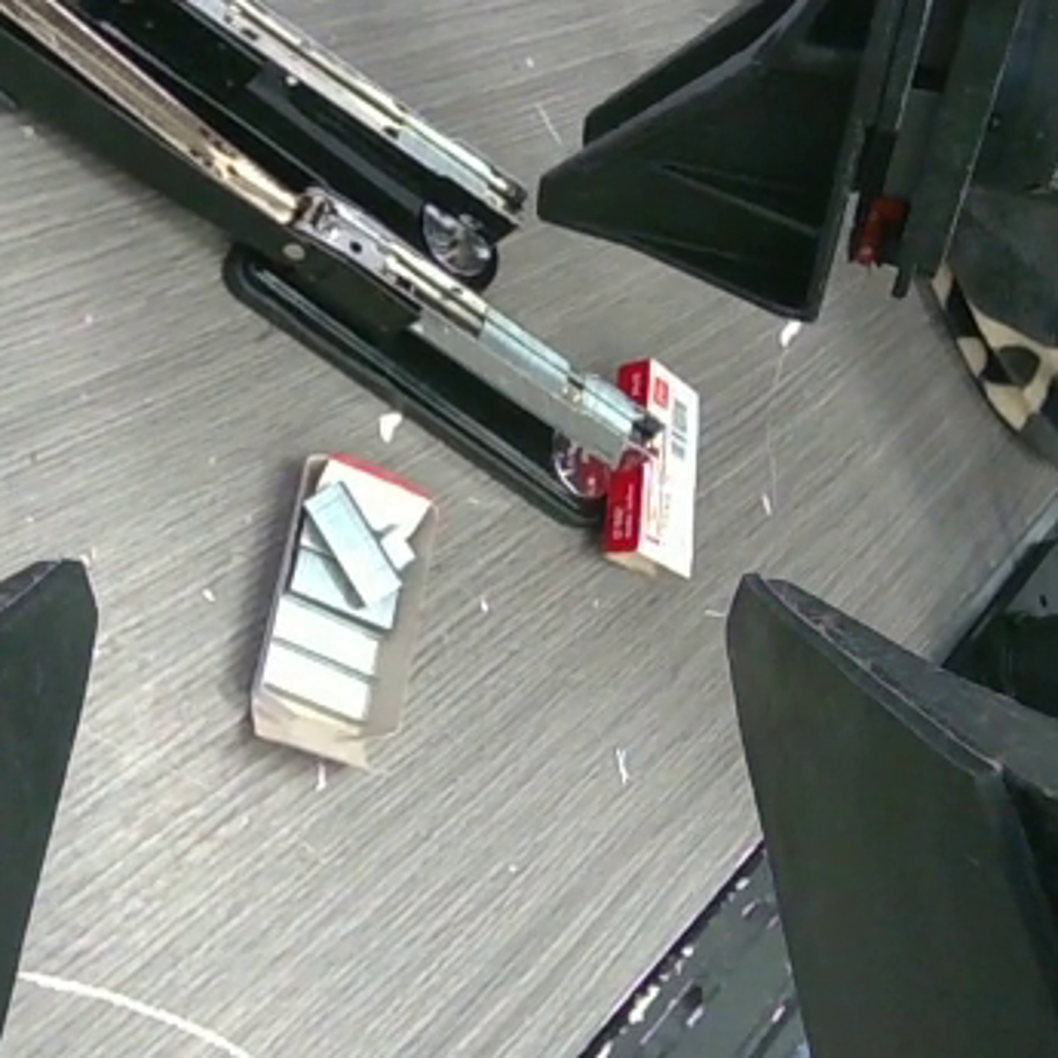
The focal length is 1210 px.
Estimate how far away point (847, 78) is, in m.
0.258
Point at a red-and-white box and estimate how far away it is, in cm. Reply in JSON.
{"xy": [651, 492], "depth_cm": 39.8}
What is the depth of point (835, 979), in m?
0.110
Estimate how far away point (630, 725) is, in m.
0.398
